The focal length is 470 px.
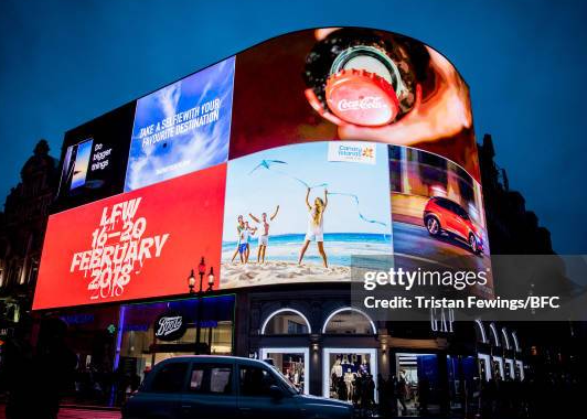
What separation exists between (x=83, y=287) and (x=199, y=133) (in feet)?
44.2

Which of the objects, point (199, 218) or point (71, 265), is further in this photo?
point (71, 265)

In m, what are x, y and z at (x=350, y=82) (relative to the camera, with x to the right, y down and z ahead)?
(3.16, -7.10, 26.28)

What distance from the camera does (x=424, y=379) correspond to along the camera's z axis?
2328 centimetres

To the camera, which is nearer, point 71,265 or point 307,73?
point 307,73

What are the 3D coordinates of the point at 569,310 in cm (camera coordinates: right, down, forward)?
(3130, 1143, 5374)

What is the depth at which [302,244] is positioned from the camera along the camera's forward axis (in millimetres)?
23526

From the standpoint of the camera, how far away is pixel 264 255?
2419 cm

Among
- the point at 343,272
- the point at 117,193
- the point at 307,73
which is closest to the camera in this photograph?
the point at 343,272

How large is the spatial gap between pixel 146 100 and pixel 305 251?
1923 cm

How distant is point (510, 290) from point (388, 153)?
66.8 feet

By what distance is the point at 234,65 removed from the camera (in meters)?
30.0

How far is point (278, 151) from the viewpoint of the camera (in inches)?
1009

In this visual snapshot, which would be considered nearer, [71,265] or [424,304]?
[424,304]

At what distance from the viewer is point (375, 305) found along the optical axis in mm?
23328

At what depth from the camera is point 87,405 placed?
23.8 metres

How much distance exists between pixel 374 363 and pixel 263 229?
8631 millimetres

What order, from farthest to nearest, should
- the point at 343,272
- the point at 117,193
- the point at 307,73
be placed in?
the point at 117,193
the point at 307,73
the point at 343,272

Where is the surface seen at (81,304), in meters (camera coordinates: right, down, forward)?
(-14.53, 6.52, 32.20)

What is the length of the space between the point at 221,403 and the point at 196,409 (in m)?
0.42

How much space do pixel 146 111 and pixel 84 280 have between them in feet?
41.6

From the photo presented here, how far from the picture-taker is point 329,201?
23840 millimetres

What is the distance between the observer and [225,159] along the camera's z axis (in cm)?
2740
